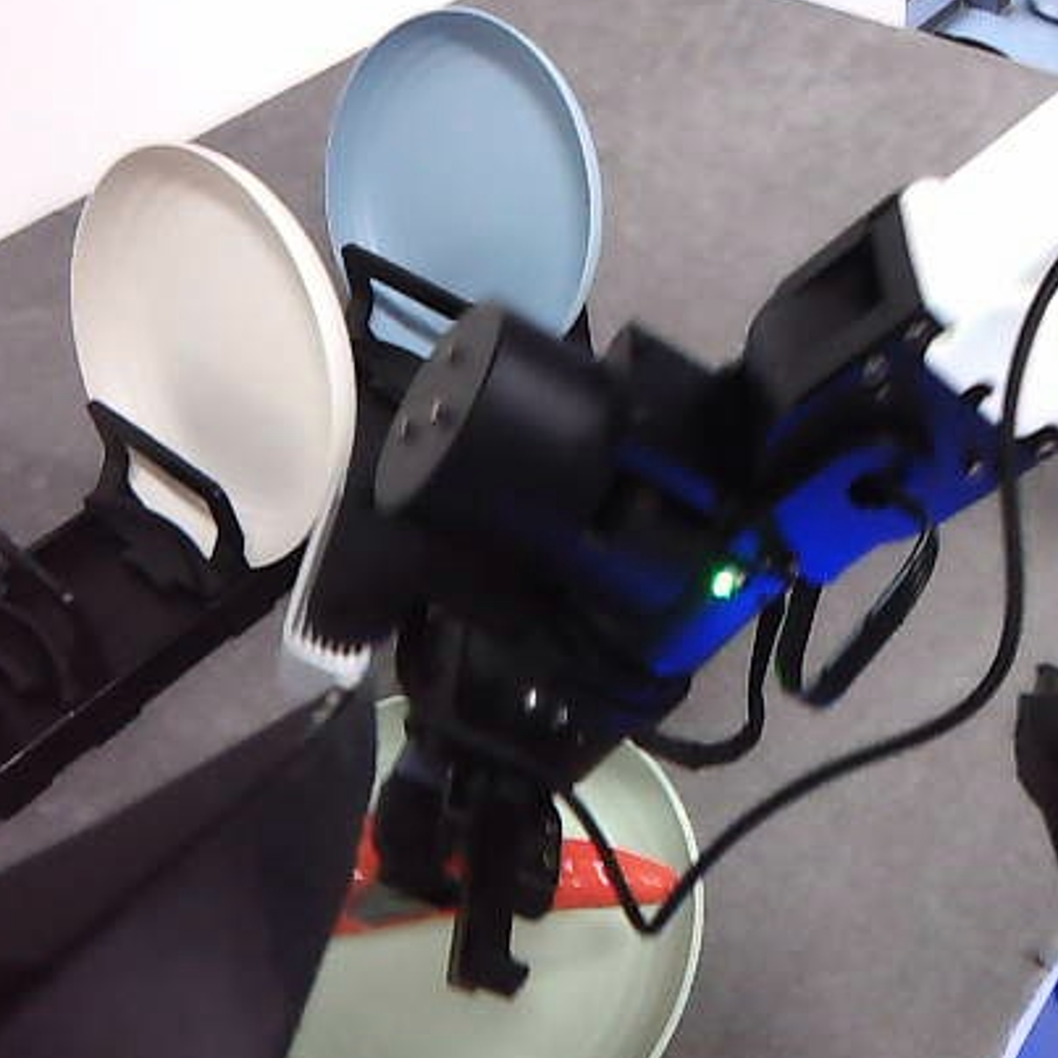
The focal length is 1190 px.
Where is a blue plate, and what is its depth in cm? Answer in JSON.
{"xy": [460, 164], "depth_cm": 64.7}
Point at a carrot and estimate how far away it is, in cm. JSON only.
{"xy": [589, 878], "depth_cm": 46.0}
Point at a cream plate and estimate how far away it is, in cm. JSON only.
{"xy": [208, 350], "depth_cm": 57.8}
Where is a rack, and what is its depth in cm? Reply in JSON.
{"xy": [1, 702], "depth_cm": 52.1}
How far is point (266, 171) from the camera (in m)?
0.846
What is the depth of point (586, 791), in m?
0.499
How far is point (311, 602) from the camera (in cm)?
35.5
